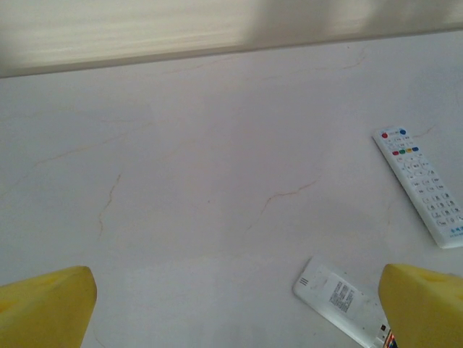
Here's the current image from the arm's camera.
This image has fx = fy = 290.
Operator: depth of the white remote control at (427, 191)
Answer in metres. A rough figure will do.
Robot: I'd say 0.37 m.
